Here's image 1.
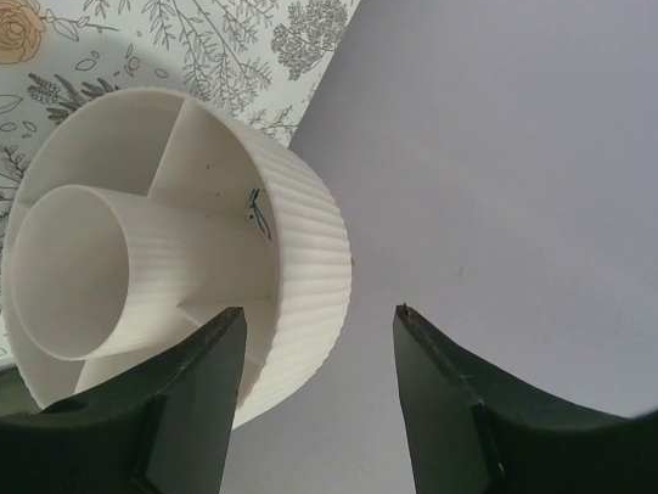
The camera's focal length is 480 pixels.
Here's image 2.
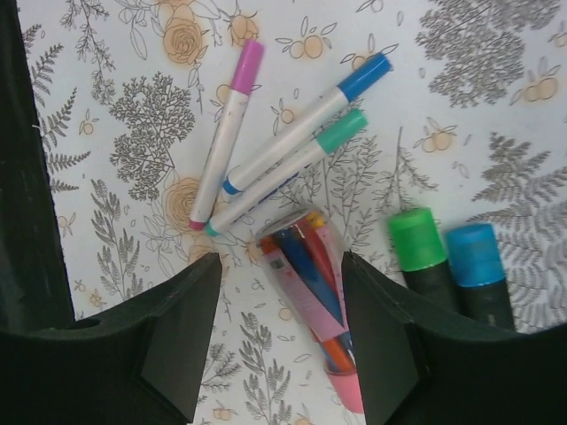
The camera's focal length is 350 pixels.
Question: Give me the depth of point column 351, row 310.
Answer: 0.129 metres

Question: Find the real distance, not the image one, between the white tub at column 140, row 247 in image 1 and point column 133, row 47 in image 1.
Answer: 0.113 metres

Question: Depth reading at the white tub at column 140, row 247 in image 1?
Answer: 0.161 metres

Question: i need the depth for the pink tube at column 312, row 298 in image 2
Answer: 0.188 metres

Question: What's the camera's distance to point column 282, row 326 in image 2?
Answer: 0.243 metres

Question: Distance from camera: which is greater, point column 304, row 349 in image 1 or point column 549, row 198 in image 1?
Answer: point column 549, row 198 in image 1

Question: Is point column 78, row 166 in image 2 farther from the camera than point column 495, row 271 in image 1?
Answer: no

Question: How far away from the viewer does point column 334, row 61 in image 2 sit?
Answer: 0.206 metres

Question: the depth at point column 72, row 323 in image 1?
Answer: 0.175 metres

